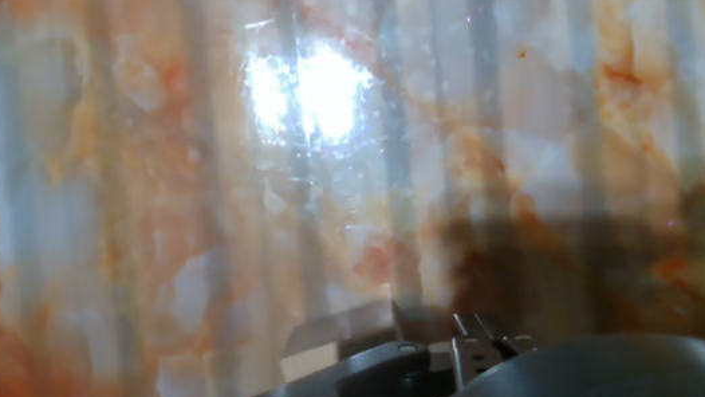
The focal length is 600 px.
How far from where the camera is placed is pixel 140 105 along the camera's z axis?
29.0 centimetres

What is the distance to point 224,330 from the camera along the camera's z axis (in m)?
0.294

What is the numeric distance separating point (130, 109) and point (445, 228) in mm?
159

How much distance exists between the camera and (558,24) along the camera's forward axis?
0.279 metres

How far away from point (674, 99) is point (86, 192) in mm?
280

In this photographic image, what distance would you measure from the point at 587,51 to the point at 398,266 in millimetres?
134

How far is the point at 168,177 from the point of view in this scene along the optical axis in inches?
11.47

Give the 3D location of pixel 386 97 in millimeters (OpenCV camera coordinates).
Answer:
(16, -48, 285)

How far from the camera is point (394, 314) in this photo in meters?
0.288

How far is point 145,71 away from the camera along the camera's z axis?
289 millimetres

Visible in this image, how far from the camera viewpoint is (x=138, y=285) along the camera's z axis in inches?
11.60

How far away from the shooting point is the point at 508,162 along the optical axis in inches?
11.16

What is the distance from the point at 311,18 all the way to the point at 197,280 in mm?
136

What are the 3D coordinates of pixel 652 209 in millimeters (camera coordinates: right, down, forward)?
(141, 5, 281)
